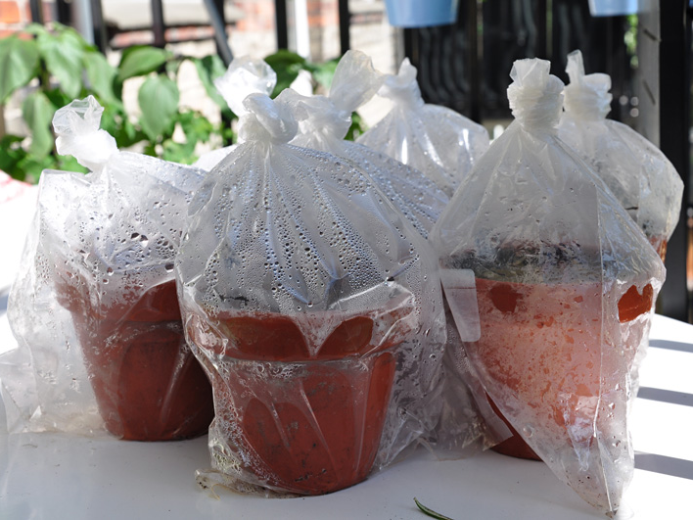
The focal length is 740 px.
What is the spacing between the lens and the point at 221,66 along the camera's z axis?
2.15m

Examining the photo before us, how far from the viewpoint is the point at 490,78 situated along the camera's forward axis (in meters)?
4.32

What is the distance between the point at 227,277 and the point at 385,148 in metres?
0.46

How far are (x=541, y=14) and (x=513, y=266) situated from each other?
1.68 meters

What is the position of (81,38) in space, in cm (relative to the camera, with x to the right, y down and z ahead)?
(-83, -69, 233)

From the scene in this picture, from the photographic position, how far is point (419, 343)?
26.6 inches

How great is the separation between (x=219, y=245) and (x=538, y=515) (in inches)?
13.1

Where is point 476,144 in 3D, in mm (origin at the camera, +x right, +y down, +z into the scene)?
(174, -155, 997)

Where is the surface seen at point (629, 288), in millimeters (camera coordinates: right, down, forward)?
(235, 23, 614)

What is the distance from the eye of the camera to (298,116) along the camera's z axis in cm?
70

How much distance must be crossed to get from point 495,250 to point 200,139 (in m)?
1.95

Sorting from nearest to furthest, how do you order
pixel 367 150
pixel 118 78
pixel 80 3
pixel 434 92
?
pixel 367 150
pixel 118 78
pixel 80 3
pixel 434 92

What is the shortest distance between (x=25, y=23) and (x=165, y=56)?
6.16 feet

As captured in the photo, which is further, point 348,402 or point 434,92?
point 434,92

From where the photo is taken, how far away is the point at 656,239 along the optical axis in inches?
32.0

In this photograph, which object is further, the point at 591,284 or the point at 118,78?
the point at 118,78

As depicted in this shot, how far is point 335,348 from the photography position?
0.59 meters

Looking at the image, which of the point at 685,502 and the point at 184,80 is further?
the point at 184,80

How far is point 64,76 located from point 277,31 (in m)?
0.86

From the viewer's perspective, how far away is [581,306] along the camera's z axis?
0.60m

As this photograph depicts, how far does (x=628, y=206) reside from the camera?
0.81 meters

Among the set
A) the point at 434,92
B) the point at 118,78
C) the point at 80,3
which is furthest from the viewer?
the point at 434,92

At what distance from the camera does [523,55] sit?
4.26m
